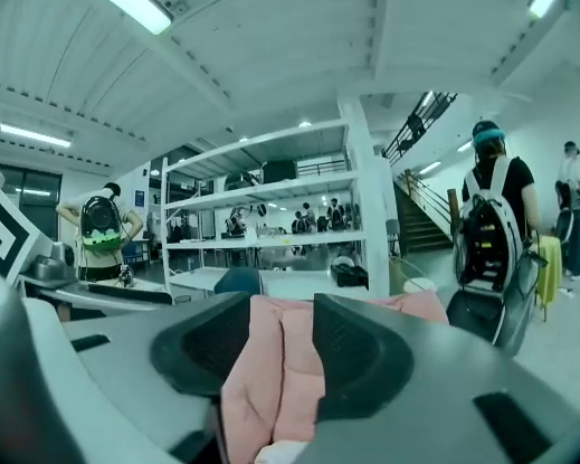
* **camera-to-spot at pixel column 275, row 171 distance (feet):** 4.2
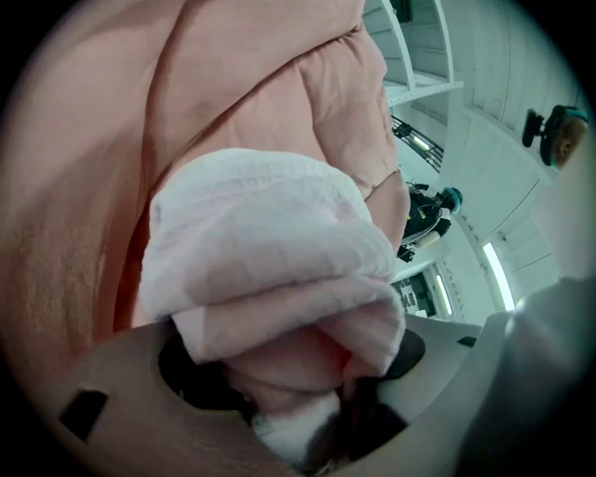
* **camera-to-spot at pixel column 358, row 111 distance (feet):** 0.6
